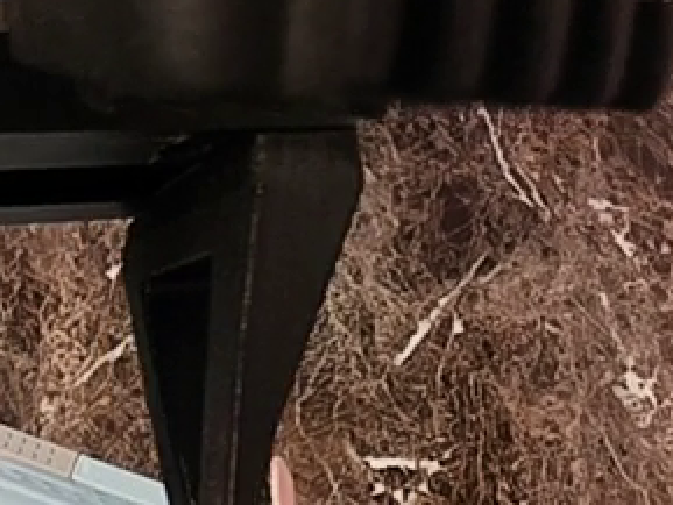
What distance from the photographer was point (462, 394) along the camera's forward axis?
0.42m

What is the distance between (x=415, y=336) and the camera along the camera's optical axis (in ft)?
1.40

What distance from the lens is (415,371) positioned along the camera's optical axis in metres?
0.42

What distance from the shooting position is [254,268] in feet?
0.38

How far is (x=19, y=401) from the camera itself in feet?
1.25

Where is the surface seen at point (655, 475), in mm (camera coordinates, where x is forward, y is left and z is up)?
(412, -178, -126)

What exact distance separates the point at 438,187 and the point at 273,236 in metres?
0.36

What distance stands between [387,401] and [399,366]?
0.02 m

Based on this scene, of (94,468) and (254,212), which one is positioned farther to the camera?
(94,468)

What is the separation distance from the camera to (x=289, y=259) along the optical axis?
0.391ft

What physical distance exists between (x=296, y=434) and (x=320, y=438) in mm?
12

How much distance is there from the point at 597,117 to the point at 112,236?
318mm

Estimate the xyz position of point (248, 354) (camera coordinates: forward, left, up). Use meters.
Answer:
(0.119, 0.013, -0.015)

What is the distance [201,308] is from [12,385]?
10.95 inches

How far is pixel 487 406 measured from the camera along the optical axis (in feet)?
1.37

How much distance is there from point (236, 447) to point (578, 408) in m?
0.34

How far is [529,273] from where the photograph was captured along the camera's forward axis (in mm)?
453

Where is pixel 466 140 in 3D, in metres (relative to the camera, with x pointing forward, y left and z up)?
(0.485, -0.081, 0.068)

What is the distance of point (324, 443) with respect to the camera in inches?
15.65
